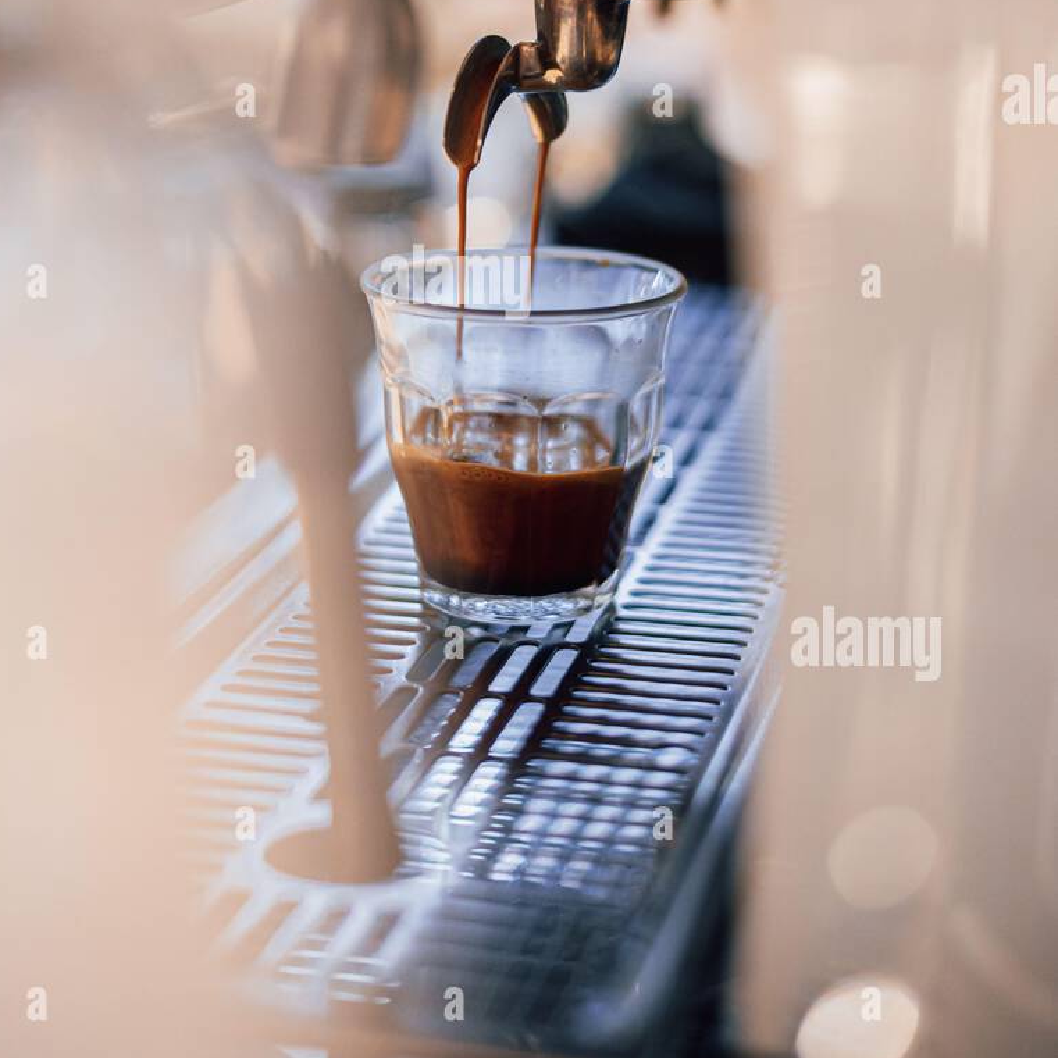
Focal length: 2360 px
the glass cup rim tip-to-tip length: 0.067 metres
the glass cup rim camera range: 0.471 metres
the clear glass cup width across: 0.057 metres
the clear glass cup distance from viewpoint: 0.483 metres
